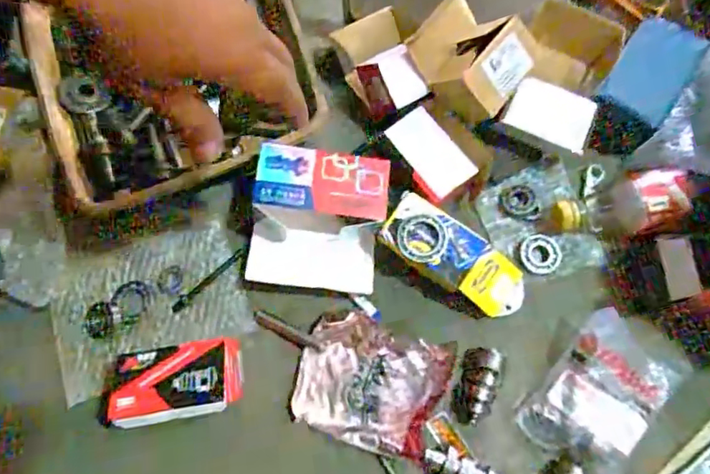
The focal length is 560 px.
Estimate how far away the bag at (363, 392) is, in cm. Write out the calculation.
Edges: (300, 354), (439, 407)
Actual size ≈ 13.9 cm
Apparent size = √((439 − 300)² + (407 − 354)²) = 149 px
Distance from the camera = focal length × actual size ÷ apparent size = 560 × 13.9 ÷ 149 = 52.2 cm
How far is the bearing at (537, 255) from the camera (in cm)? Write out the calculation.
Edges: (517, 255), (562, 255)
Actual size ≈ 4.5 cm
Apparent size = 562 − 517 = 45 px
Distance from the camera = focal length × actual size ÷ apparent size = 560 × 4.5 ÷ 45 = 56.0 cm
